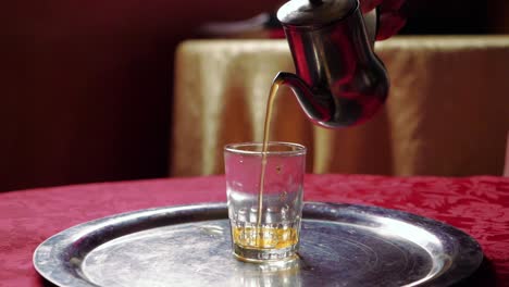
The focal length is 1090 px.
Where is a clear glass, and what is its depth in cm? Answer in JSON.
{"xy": [271, 201], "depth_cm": 82.9}
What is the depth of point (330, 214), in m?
0.949
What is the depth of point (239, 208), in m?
0.839
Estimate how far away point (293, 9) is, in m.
0.810
